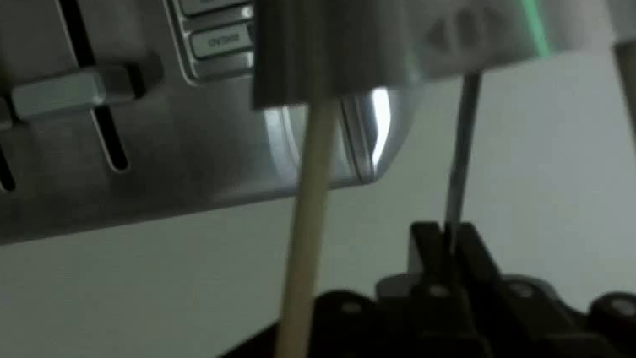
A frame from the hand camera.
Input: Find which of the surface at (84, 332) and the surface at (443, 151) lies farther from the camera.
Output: the surface at (84, 332)
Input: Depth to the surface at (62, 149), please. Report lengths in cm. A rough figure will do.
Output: about 22 cm
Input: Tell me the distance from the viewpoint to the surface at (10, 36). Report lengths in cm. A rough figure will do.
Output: about 22 cm
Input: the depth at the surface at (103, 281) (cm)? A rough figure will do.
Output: about 55 cm
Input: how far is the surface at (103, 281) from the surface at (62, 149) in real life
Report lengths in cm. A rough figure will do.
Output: about 35 cm
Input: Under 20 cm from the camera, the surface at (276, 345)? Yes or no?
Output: yes
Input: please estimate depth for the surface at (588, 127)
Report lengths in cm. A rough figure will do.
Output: about 47 cm
